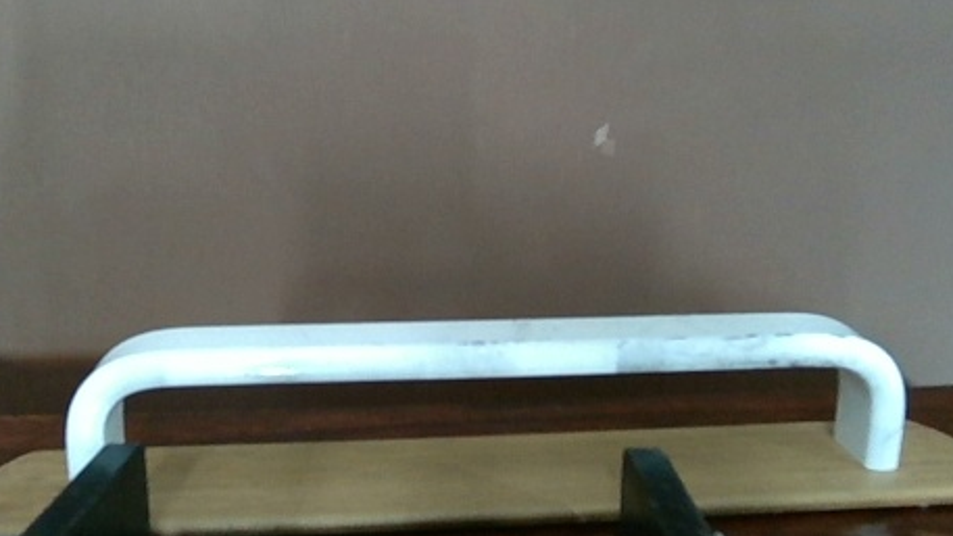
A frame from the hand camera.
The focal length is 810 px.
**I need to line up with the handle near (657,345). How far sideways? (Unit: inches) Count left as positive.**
-2.1

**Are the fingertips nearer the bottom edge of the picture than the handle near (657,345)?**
yes

